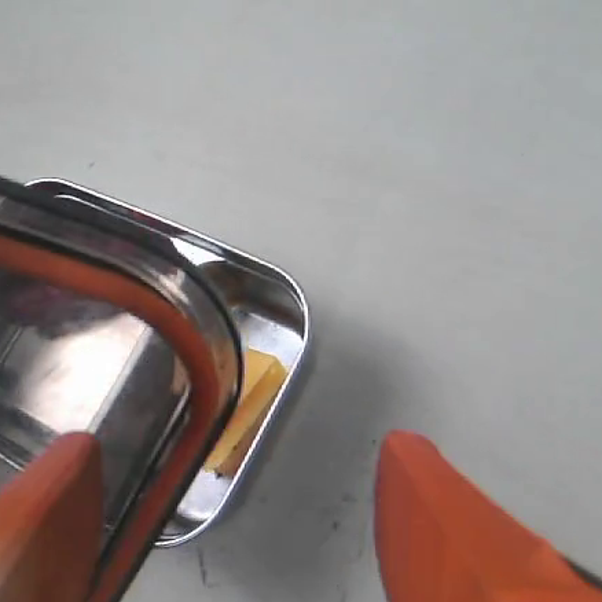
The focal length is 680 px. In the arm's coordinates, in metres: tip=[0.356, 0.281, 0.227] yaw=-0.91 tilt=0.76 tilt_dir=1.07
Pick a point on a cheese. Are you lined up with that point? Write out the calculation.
Cheese: pixel (263, 370)
Where the gripper would land if lowered vertically: (410, 516)
Offset right in the image ≈ -0.066 m
Offset up in the image ≈ 0.070 m
Image right, in the arm's axes = (cos(yaw), sin(yaw)) = (cos(-0.91), sin(-0.91)) = (0.614, -0.790)
Image up, in the arm's axes = (-sin(yaw), cos(yaw)) = (0.790, 0.614)
Move = offset right · image right + offset up · image up = -0.066 · (0.614, -0.790) + 0.070 · (0.790, 0.614) = (0.015, 0.095) m
Goal = tip + move = (0.356, 0.281) + (0.015, 0.095) = (0.371, 0.376) m
Length of the move = √(0.015² + 0.095²) = 0.096 m
Lined up (within 0.02 m)? 0.096 ≥ 0.02, so no
